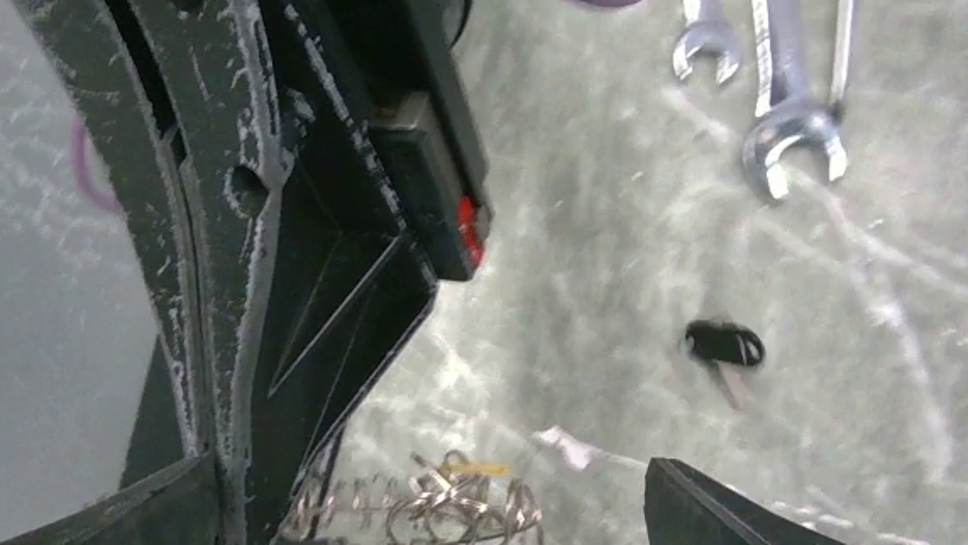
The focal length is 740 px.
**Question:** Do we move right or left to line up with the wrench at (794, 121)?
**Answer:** right

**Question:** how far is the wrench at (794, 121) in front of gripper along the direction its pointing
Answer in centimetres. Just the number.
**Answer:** 26.6

